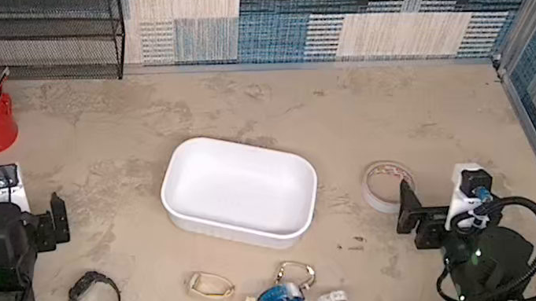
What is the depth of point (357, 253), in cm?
97.4
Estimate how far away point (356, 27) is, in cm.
120.8
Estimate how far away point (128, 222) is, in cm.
100.9
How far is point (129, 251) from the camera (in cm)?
97.2
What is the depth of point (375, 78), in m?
1.216
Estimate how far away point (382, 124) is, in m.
1.142
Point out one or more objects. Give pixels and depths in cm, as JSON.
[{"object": "black rugged watch thin strap", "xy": [95, 299], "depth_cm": 92.3}, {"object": "white plastic storage box", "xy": [237, 193], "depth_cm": 103.0}, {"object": "white tape roll", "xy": [380, 181], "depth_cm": 104.4}]
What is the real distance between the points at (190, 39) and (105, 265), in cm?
49.9
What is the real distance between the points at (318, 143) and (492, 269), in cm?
46.2
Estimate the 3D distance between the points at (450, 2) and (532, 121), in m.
0.292
